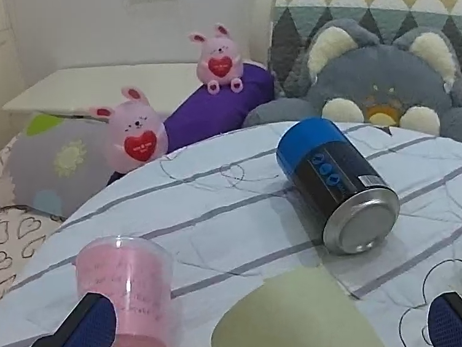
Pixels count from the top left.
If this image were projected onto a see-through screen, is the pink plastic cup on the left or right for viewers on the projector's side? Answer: left
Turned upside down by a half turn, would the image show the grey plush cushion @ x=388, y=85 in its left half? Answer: yes
